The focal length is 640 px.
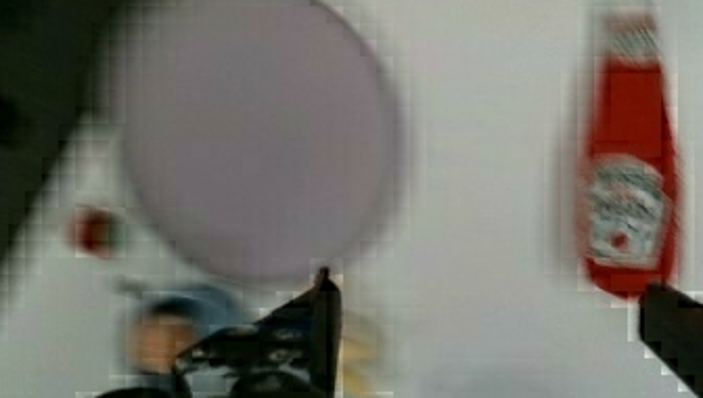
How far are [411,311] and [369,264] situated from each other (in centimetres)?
4.9

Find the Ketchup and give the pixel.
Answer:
[630, 160]

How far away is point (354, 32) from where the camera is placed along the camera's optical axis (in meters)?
0.470

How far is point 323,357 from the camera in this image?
0.386 feet

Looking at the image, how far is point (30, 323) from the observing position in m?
0.471

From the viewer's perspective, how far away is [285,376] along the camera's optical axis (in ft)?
0.349

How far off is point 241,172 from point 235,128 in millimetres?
32

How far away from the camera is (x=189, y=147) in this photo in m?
0.468

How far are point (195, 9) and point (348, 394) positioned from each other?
1.006 ft

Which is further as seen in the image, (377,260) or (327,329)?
(377,260)

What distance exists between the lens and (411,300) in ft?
1.631

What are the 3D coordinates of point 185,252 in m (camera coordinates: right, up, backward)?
(-0.123, -0.039, -0.480)

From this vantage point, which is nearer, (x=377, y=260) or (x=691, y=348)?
(x=691, y=348)

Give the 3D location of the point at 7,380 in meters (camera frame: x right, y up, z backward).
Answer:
(-0.245, -0.129, -0.469)

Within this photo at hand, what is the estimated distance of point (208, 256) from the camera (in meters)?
0.480

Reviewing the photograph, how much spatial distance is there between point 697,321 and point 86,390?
0.442 m

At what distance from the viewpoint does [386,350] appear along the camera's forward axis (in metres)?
0.497
